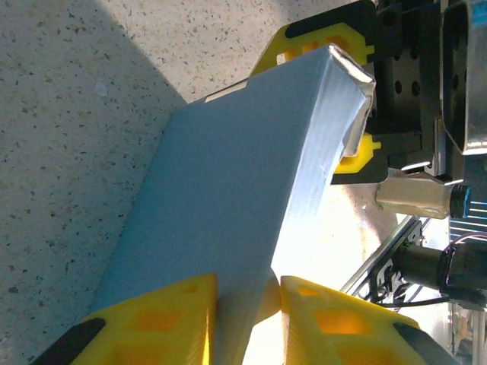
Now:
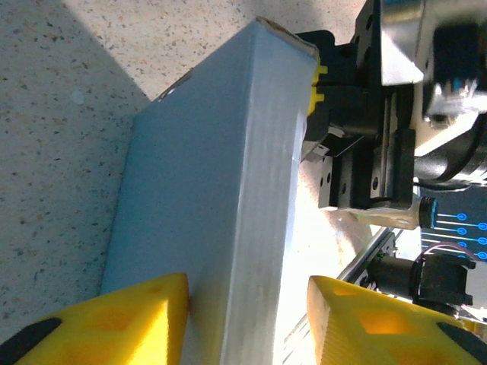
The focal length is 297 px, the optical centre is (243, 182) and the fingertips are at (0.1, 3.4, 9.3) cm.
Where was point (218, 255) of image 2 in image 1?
[250, 260]
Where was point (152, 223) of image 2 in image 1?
[178, 219]
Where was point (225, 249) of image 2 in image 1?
[258, 254]
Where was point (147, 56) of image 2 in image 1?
[168, 44]
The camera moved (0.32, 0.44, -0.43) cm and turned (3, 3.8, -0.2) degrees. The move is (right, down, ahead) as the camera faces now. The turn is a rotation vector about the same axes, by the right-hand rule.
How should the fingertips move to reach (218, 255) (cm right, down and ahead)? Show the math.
Same point in image 1: (250, 260)
Lens distortion: small
With the camera's turn undone = (250, 260) rotated by (-3, -3.8, 0.2) degrees = (230, 277)
Parallax in y = 277 - 255 = 22 px
Pixels from centre = 277 - 182 = 95 px
Depth = (focal length * move down - pixels from centre * move ahead) / parallax = (297 * 0.44 - 95 * (-0.43)) / 22 = (130.68 - (-40.85)) / 22 = 171.53 / 22 = 7.8 cm
Right of the camera = (x - centre x) * depth / focal length = (218 - 243) * 7.8 / 297 = -0.7 cm
Down from the camera = (y - centre y) * depth / focal length = (255 - 182) * 7.8 / 297 = 1.9 cm
Offset = (right, down, depth) - fingertips = (-0.7, 1.9, 7.8) - (0.1, 3.4, 9.3) = (-0.8, -1.5, -1.5) cm
Would the fingertips close on that exact spot? no
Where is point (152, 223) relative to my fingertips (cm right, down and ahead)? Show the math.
Same point in image 1: (178, 219)
Lens distortion: small
With the camera's turn undone = (178, 219) rotated by (-3, -3.8, 0.2) degrees = (156, 235)
Parallax in y = 235 - 223 = 12 px
Pixels from centre = 235 - 182 = 53 px
Depth = (focal length * move down - pixels from centre * move ahead) / parallax = (297 * 0.44 - 53 * (-0.43)) / 12 = (130.68 - (-22.79)) / 12 = 153.47 / 12 = 12.8 cm
Right of the camera = (x - centre x) * depth / focal length = (152 - 243) * 12.8 / 297 = -3.9 cm
Down from the camera = (y - centre y) * depth / focal length = (223 - 182) * 12.8 / 297 = 1.8 cm
Offset = (right, down, depth) - fingertips = (-3.9, 1.8, 12.8) - (0.1, 3.4, 9.3) = (-4.0, -1.6, 3.5) cm
Would the fingertips close on that exact spot? no
